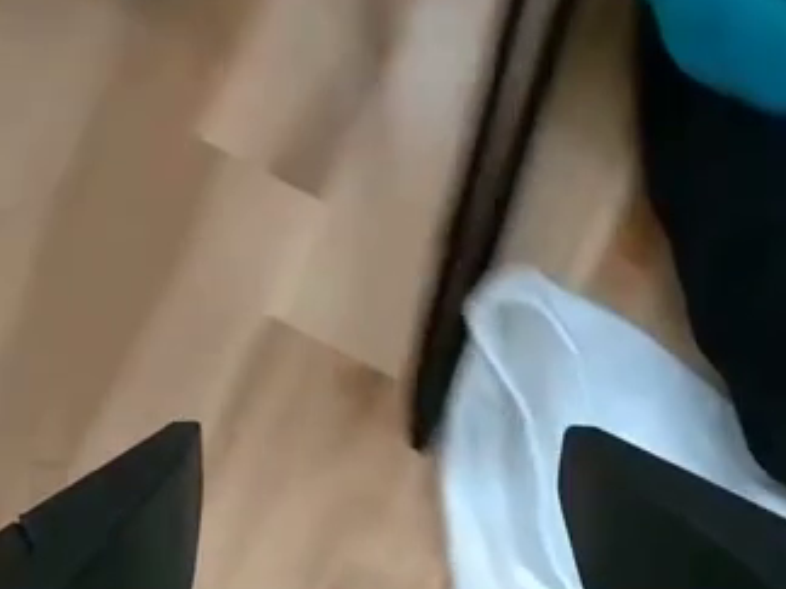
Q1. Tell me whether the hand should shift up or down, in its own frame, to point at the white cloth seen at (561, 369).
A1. Down

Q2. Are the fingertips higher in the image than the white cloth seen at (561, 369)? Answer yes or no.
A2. No

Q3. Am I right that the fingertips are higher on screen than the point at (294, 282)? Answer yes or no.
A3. No

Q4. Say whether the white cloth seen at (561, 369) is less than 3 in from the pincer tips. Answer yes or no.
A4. No

